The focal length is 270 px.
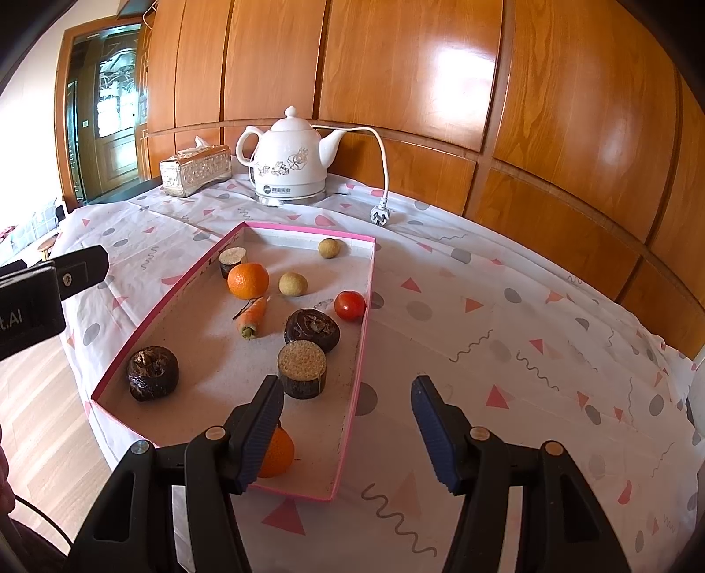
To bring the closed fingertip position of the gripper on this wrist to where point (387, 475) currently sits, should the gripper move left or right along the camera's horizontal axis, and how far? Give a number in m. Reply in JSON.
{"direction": "right", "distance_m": 0.026}

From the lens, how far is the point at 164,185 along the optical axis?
1.763ft

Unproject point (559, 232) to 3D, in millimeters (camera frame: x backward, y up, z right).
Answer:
(-374, 140, 396)

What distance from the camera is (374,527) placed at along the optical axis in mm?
125

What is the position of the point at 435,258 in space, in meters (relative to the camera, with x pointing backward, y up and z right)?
(-0.369, 0.071, 0.129)

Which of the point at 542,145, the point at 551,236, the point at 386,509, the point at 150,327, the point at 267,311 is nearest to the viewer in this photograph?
the point at 386,509

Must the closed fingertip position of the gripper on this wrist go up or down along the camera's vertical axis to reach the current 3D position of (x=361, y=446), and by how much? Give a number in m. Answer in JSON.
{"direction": "down", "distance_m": 0.060}

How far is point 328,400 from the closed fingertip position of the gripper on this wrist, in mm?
71

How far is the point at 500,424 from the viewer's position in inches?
7.51

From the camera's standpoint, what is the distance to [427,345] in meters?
0.253

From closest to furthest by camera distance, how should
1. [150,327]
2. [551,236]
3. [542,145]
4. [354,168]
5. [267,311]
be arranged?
[150,327] < [267,311] < [542,145] < [551,236] < [354,168]

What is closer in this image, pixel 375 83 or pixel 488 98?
pixel 488 98

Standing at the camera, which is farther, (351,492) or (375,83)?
(375,83)

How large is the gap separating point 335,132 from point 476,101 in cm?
27.1

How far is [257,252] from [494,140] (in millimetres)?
444

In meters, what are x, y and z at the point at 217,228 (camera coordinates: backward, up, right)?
(-0.395, 0.130, -0.212)

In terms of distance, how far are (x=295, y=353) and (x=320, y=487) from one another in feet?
0.311

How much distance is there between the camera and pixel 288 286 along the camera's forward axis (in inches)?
10.36

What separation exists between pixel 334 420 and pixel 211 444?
0.406 feet

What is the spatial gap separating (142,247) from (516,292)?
1.933 feet

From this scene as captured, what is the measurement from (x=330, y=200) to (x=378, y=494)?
0.504 metres

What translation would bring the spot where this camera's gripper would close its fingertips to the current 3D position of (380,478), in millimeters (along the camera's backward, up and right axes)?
(-23, -76, 22)

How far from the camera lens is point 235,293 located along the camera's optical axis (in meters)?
0.247

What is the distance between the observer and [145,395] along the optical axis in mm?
154

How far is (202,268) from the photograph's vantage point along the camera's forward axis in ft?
0.894

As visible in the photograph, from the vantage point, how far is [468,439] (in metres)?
0.070
